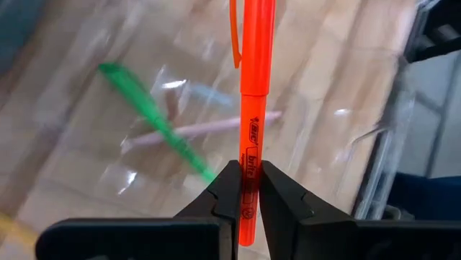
wrist camera vertical offset from the gripper axis to the red-orange pen
5.2 cm up

